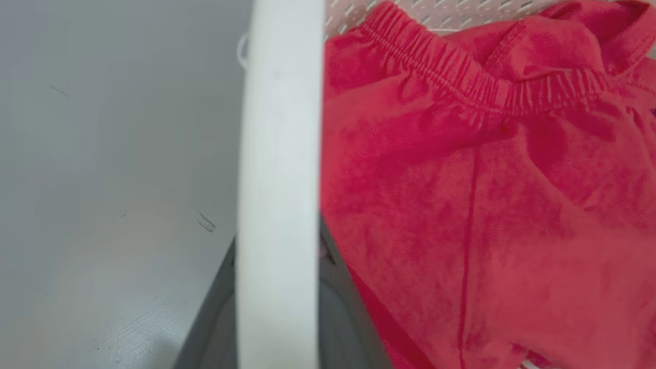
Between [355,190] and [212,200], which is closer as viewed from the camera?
[355,190]

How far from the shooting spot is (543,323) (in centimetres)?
13.7

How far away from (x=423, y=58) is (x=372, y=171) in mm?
52

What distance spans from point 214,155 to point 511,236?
0.308 metres

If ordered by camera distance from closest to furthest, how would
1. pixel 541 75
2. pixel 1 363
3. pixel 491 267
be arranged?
1. pixel 491 267
2. pixel 541 75
3. pixel 1 363

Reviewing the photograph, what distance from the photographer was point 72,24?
329 millimetres

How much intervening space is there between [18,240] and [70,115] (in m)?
0.138

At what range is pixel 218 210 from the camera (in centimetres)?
38.2

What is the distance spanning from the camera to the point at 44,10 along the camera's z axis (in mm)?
319

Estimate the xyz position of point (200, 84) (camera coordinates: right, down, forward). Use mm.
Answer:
(-127, -101, 347)

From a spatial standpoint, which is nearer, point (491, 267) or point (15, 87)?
point (491, 267)

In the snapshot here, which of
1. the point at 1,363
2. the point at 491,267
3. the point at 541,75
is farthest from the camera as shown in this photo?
the point at 1,363

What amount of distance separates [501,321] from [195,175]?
0.320m

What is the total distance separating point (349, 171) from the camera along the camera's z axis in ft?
0.492

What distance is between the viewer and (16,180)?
315 mm

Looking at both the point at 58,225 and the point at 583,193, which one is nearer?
the point at 583,193

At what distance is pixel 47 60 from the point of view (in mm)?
322

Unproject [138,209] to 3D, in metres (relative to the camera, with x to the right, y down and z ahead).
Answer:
(-0.200, 0.026, 0.356)

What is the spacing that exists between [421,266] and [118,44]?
367 mm

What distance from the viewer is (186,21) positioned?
35.6 cm

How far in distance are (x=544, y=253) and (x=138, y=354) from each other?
0.389 meters

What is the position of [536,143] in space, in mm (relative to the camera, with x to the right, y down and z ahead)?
(83, -17, 160)

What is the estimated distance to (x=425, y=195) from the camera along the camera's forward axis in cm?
14.9
